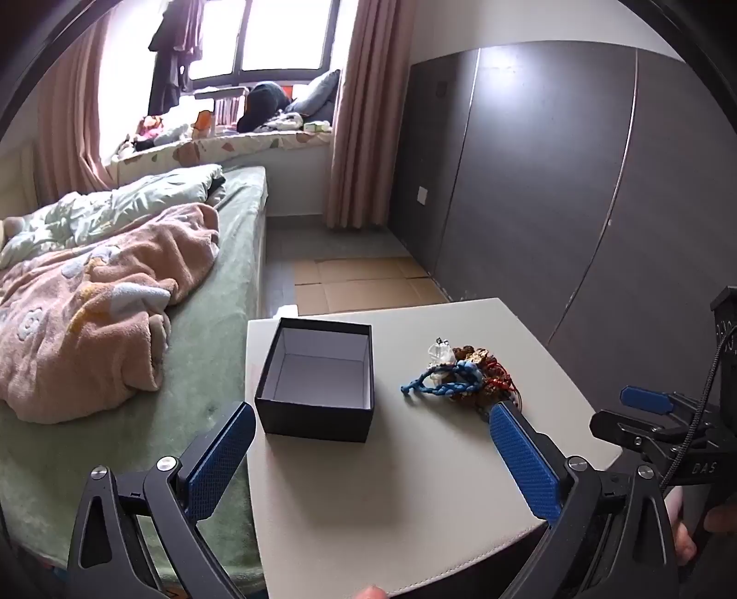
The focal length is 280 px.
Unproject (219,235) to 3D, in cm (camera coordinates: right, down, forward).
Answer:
(-35.5, -20.0, 57.8)

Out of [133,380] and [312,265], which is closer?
[133,380]

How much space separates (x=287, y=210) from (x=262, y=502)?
1743 mm

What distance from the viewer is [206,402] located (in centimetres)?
26.3

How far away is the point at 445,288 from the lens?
1286 mm

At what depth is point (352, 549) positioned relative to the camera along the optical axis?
173 millimetres

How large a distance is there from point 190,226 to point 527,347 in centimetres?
68.6

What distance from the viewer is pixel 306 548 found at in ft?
0.555

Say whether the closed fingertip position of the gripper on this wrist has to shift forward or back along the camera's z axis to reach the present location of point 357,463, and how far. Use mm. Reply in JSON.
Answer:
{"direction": "forward", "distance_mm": 110}

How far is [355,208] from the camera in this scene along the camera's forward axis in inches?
63.68

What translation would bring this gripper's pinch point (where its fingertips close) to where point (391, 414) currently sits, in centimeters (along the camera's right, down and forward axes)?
(2.2, 6.5, 16.0)

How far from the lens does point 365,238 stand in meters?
1.702

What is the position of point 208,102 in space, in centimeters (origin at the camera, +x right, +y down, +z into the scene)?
(-98.7, -132.9, 112.1)

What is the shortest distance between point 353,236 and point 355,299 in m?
0.668

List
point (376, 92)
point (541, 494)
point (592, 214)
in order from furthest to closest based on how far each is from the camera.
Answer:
point (376, 92) → point (592, 214) → point (541, 494)

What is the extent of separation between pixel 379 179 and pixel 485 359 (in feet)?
5.027

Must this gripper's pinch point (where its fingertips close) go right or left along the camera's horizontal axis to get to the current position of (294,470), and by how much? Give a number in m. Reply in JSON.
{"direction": "left", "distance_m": 0.069}

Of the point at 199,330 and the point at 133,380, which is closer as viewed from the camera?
the point at 133,380

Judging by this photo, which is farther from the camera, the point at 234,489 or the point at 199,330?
the point at 199,330

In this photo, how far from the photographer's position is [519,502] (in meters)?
0.209

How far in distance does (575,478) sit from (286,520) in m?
0.219

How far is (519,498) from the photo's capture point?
213 mm

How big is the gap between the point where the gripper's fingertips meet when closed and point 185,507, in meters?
0.095

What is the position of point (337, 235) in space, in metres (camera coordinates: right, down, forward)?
(-0.205, -0.523, 1.691)

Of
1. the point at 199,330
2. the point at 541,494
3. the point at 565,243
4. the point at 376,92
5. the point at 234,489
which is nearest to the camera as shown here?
the point at 541,494

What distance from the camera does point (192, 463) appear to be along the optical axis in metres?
0.063

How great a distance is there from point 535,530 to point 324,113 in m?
2.008
